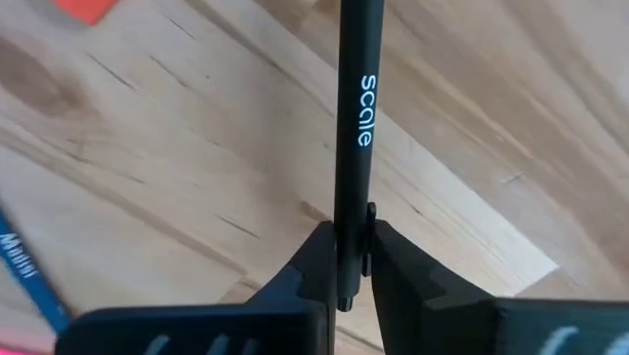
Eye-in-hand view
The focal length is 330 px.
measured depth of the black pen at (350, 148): 8.8 centimeters.
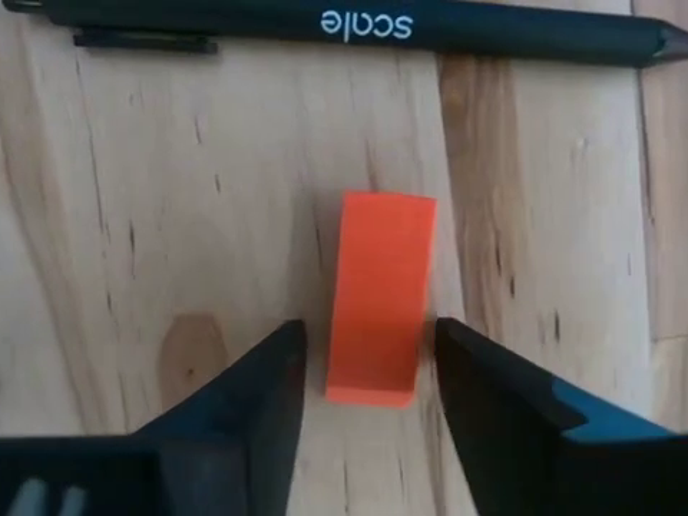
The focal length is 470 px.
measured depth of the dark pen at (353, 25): 8.9 centimeters.
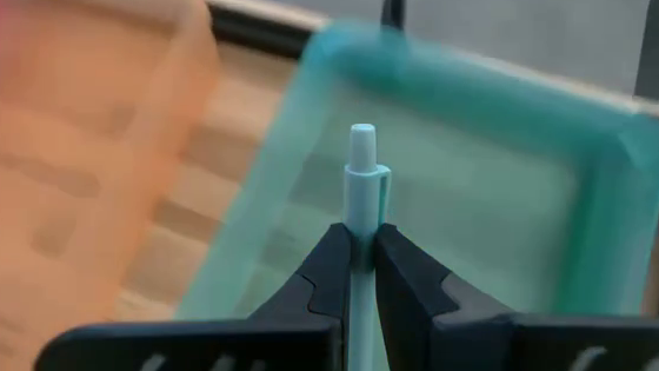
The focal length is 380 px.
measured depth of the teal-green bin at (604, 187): 22.2 centimeters.
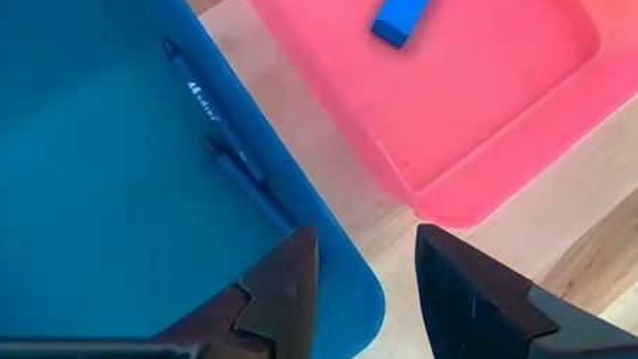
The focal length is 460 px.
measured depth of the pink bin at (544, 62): 26.5 centimeters.
